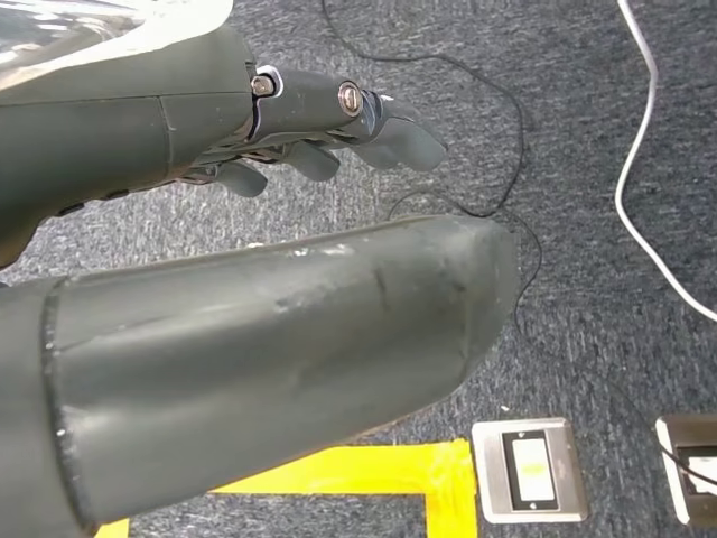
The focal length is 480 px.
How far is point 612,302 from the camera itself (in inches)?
25.55

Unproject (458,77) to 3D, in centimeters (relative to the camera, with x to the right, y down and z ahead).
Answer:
(15.7, -30.4, 78.5)

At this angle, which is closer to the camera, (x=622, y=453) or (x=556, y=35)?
(x=622, y=453)

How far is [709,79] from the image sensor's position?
2.333 ft

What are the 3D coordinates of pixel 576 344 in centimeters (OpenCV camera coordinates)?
(27.8, 9.7, 64.2)

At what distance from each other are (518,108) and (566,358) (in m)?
0.375

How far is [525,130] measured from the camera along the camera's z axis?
0.737m

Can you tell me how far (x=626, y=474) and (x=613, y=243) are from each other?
0.946 ft

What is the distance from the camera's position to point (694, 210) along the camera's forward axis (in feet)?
2.177

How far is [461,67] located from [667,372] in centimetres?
52.6

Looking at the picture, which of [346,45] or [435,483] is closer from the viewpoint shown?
[435,483]

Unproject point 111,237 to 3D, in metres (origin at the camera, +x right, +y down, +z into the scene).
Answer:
(-0.448, -0.058, 0.838)

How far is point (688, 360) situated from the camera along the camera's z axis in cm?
61.5

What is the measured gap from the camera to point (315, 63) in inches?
33.50

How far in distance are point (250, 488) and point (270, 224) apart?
399 millimetres

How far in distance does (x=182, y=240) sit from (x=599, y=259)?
2.102 ft

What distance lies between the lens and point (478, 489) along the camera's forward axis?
24.26 inches

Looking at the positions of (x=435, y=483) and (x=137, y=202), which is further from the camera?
(x=137, y=202)

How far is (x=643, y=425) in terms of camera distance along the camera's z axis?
60.3 centimetres

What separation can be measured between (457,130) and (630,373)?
1.353 feet

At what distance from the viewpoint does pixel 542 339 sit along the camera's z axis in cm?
65.1
